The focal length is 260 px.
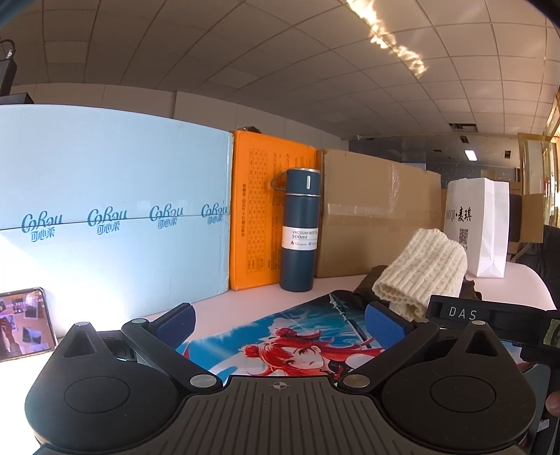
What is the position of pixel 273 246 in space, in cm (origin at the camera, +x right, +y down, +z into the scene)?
(-1.4, 1.1, 49.8)

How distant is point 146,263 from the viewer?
31.5 cm

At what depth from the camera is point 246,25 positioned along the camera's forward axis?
189.8cm

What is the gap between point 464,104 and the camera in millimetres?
2800

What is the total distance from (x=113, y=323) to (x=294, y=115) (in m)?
5.101

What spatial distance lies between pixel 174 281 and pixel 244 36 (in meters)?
2.829

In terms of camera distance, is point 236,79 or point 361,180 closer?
point 361,180

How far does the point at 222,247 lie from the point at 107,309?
0.211 metres

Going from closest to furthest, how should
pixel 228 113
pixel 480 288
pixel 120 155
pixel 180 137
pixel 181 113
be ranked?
pixel 120 155 → pixel 180 137 → pixel 480 288 → pixel 181 113 → pixel 228 113

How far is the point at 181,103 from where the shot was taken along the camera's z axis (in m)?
3.558

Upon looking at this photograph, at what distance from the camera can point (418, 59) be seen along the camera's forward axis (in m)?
2.103

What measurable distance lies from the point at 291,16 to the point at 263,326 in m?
2.592

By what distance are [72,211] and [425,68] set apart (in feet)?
11.335

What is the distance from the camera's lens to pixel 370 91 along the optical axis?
3.246m

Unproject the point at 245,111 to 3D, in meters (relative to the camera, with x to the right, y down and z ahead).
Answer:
(-0.647, -2.360, 4.297)

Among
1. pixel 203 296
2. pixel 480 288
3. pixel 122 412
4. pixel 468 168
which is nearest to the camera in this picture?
pixel 122 412

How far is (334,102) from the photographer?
3.890 m

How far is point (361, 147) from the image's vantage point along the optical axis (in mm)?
5834

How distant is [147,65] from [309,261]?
3533 mm

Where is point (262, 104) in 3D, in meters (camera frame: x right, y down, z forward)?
(-0.323, -2.436, 4.186)

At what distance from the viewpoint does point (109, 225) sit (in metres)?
0.265

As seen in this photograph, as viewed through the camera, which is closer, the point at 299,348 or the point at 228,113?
the point at 299,348

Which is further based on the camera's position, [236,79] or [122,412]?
[236,79]
